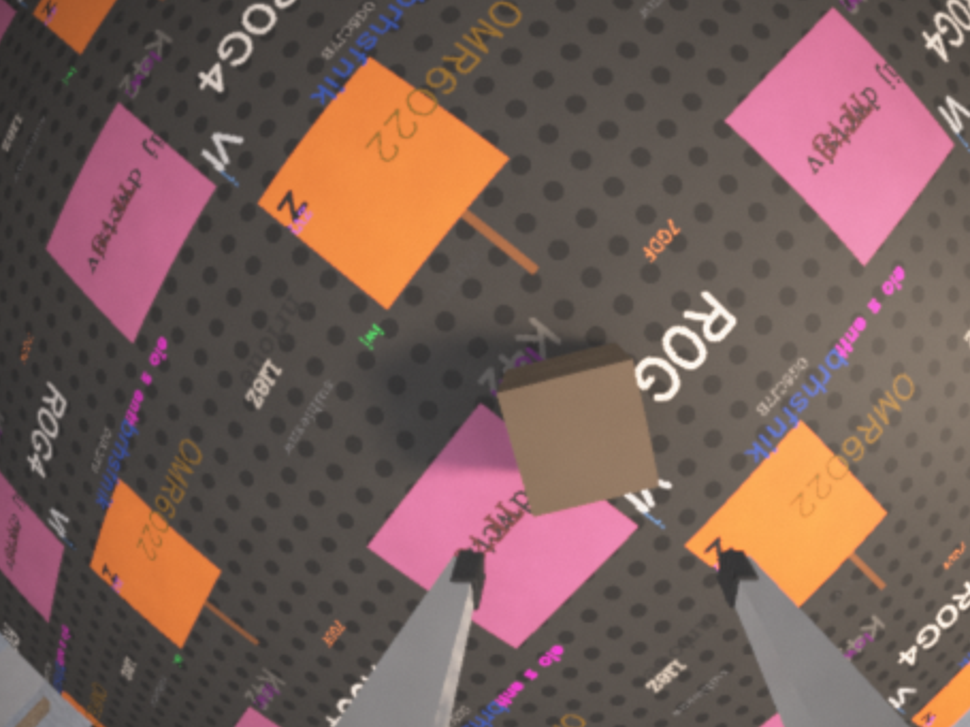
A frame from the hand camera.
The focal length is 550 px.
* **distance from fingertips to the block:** 7 cm
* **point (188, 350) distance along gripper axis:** 11 cm
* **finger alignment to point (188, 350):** left: 20 cm and up: 4 cm
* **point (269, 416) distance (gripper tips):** 19 cm
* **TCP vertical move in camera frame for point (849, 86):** up
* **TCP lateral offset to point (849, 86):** right: 13 cm
